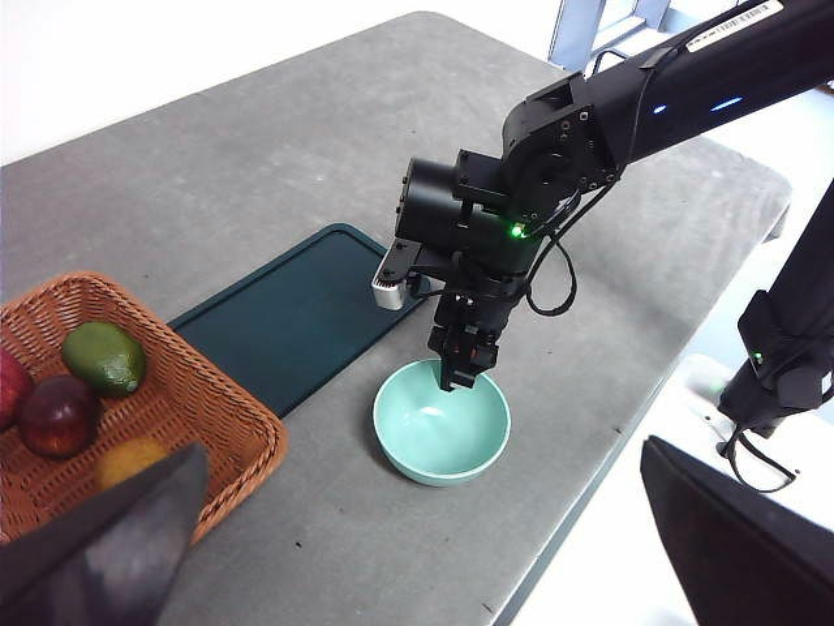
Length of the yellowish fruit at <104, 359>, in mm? ~74 mm
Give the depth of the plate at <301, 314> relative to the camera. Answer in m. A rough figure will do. ~0.64 m
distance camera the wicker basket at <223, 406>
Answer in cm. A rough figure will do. ~50 cm
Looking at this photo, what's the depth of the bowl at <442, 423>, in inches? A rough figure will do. ~22 in
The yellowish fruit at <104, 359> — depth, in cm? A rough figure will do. ~51 cm
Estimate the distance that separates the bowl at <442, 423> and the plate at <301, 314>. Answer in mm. ~199 mm
